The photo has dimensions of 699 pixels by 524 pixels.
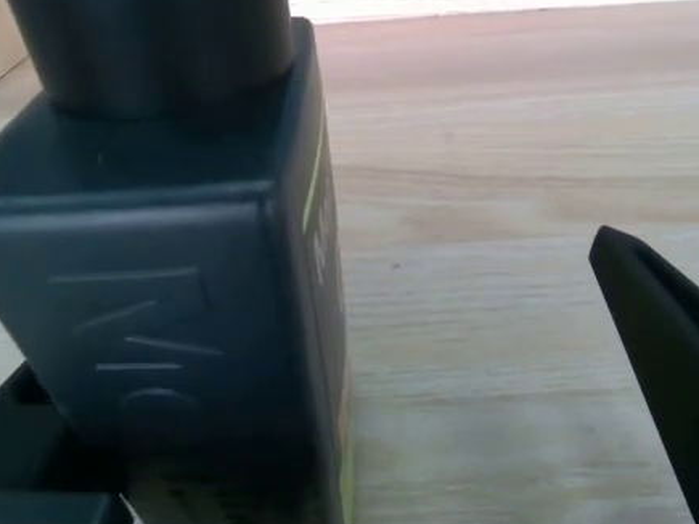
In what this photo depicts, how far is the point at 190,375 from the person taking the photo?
6.2 centimetres

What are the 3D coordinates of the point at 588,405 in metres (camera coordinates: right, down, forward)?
(0.064, 0.039, 0.141)

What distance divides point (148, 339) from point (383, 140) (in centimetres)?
21.7

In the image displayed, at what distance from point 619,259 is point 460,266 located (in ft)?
0.27

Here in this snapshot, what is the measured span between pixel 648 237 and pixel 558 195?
0.04 metres

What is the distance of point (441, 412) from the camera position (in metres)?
0.14

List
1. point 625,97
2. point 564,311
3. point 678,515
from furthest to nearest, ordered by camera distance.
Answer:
1. point 625,97
2. point 564,311
3. point 678,515

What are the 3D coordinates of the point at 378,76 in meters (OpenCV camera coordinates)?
(0.018, -0.113, 0.323)

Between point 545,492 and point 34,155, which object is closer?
point 34,155

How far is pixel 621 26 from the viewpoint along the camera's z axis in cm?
36.3

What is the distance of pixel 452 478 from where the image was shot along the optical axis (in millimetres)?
128

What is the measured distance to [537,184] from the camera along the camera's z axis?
0.23 meters

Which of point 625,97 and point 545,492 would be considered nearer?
point 545,492

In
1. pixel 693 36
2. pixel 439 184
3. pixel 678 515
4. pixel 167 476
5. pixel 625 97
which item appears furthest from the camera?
pixel 693 36

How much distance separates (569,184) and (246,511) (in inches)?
7.65

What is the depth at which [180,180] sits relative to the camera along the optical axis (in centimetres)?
5.0

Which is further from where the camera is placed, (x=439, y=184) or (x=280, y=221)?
(x=439, y=184)

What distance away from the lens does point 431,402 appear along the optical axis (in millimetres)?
145

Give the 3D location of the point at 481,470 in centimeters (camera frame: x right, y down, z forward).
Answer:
(3.2, 5.1, 12.9)

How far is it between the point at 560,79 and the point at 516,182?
116 millimetres

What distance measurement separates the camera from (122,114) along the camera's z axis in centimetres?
6.0

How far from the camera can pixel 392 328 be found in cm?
16.7

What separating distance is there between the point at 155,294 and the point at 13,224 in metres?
0.01
